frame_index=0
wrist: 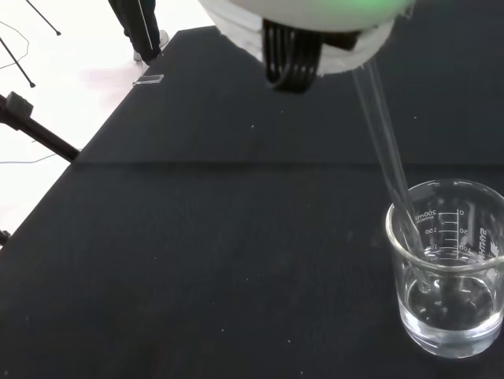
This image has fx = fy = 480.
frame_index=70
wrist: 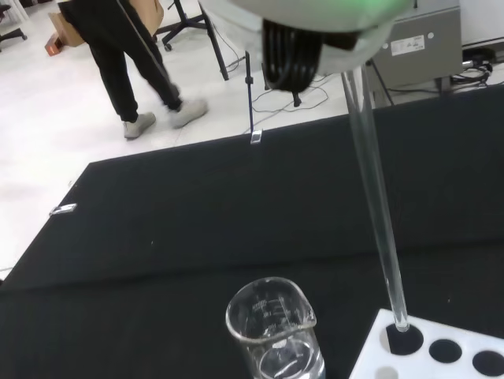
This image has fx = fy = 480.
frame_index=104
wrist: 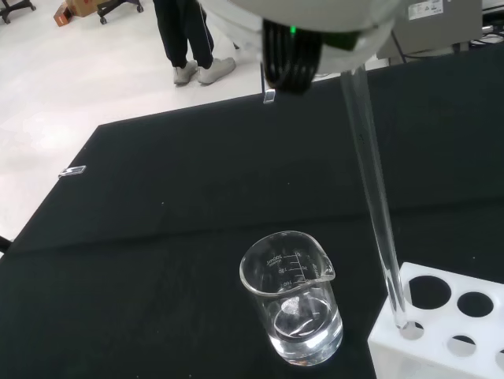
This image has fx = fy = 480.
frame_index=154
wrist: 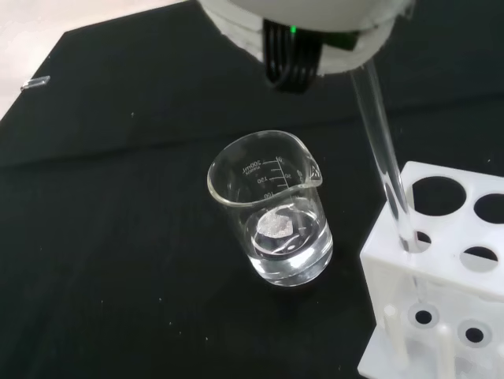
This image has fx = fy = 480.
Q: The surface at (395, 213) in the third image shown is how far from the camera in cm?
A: Estimated at 52 centimeters.
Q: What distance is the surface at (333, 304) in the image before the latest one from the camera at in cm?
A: Depth: 40 centimeters.
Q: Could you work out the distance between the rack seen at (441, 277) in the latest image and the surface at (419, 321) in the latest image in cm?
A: I'd say 9 centimeters.
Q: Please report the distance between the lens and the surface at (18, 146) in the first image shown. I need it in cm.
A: Around 240 centimeters.
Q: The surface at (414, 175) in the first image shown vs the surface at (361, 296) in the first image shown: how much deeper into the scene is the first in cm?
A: About 8 centimeters further away.
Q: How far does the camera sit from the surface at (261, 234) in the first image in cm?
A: Depth: 43 centimeters.
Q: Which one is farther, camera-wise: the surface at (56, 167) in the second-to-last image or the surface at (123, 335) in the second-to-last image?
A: That would be the surface at (56, 167) in the second-to-last image.
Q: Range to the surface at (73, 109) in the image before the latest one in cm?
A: 320 centimeters.
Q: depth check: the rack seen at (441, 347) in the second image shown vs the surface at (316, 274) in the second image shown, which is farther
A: It would be the surface at (316, 274) in the second image shown.
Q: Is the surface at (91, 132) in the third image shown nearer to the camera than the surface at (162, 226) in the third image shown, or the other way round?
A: Should be the surface at (162, 226) in the third image shown.
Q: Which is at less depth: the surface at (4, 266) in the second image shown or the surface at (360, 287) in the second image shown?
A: It looks like the surface at (360, 287) in the second image shown is nearer.
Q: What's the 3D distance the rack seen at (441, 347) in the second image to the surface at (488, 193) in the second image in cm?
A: Around 29 centimeters, point to point.
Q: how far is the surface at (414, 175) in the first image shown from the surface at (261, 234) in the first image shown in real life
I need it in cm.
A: 15 centimeters
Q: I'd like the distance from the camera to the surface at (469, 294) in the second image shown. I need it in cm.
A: Roughly 47 centimeters.
